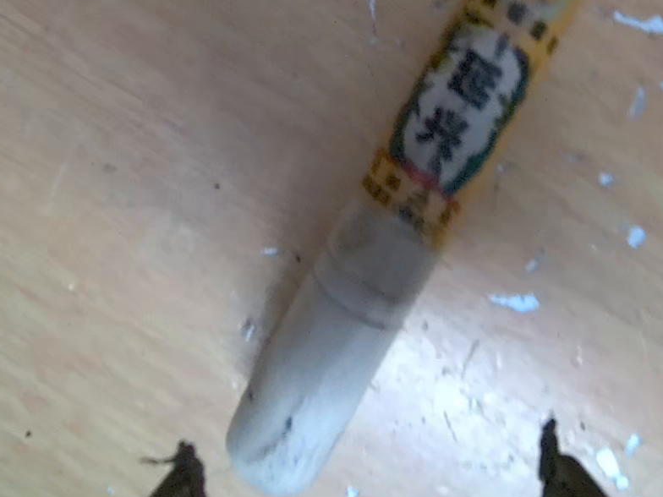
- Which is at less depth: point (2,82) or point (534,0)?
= point (534,0)
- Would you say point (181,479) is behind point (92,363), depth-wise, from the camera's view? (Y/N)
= N
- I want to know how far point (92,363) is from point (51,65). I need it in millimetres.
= 71
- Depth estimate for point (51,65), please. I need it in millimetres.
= 133
